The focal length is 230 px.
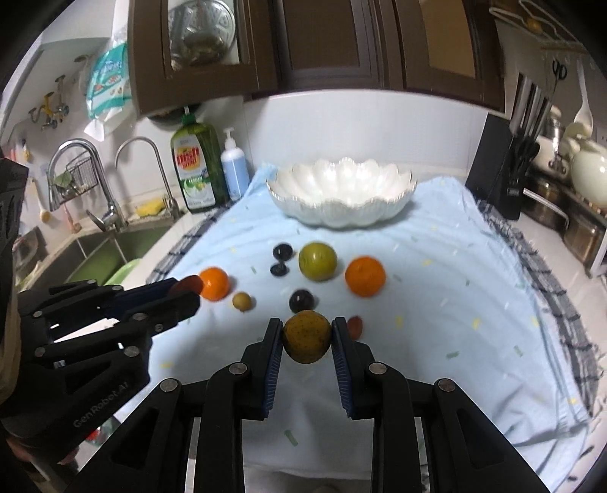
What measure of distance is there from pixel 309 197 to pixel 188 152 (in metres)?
0.298

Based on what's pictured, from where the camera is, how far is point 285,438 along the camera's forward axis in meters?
0.140

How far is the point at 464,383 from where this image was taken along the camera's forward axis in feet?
0.495

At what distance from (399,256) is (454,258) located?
0.087 metres

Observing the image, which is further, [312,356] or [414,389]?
[312,356]

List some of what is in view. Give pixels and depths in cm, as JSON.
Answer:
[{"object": "knife block", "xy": [493, 167], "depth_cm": 35.7}]

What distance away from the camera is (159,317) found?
106mm

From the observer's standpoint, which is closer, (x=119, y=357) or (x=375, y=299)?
(x=119, y=357)

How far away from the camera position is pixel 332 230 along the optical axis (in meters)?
0.385

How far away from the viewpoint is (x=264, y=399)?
0.066 metres

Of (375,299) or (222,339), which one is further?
(375,299)

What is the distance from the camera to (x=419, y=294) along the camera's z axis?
0.249m

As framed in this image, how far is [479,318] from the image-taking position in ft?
0.671

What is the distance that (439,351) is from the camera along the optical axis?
0.611 feet

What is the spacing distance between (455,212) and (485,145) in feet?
0.638

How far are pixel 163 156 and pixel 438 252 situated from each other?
0.736m

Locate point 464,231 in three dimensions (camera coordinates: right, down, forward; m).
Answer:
(0.284, -0.053, 0.349)

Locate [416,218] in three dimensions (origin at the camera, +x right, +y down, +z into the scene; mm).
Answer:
(202, -79, 395)
